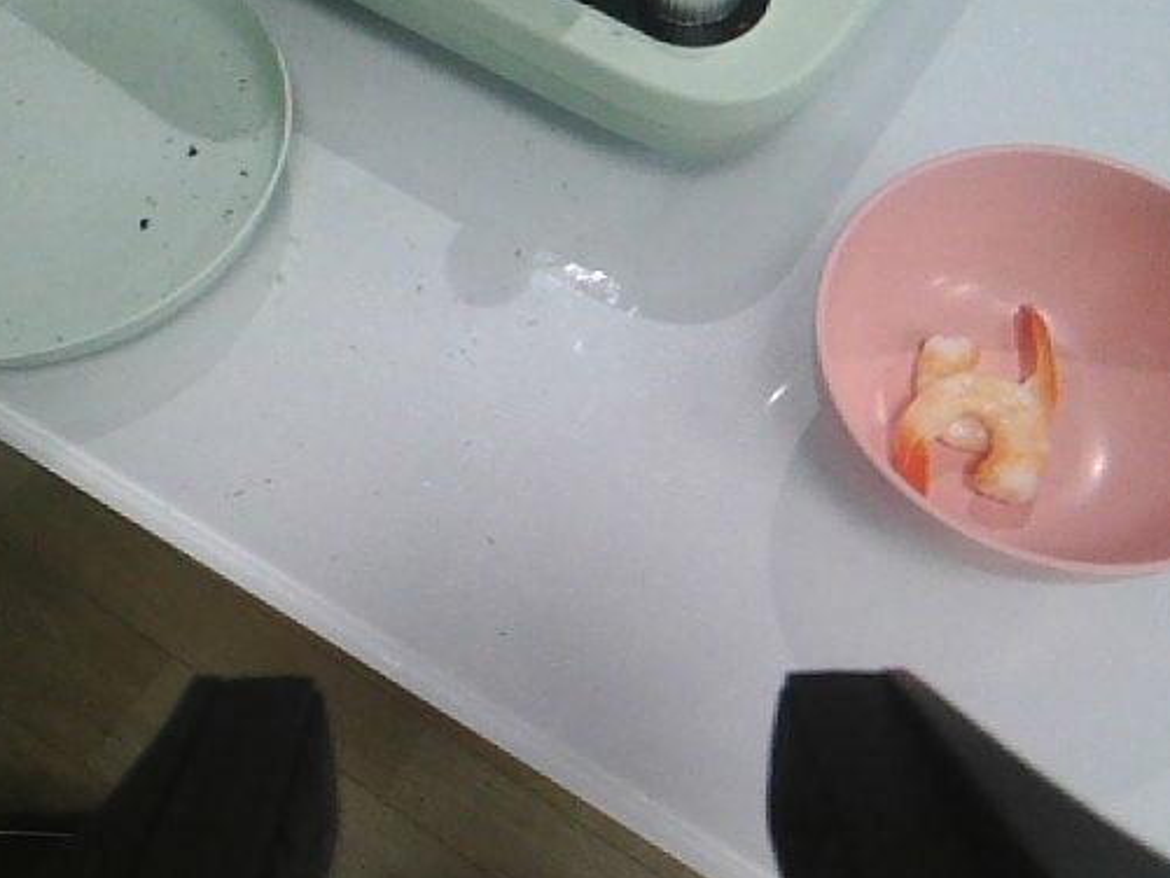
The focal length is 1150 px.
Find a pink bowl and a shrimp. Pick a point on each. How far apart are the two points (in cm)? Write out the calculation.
Pink bowl: at (1164, 311), depth ≈ 35.4 cm
Shrimp: at (1012, 412), depth ≈ 35.2 cm
Gap across the image ≈ 5.6 cm
Depth gap = 35.4 - 35.2 = 0.2 cm
Straight-line distance = sqrt(gap across the image^2 + depth gap^2) = sqrt(5.6^2 + 0.2^2) = 5.6 cm
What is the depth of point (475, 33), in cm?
38.2
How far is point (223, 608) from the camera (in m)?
1.176
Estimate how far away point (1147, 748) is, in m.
0.333
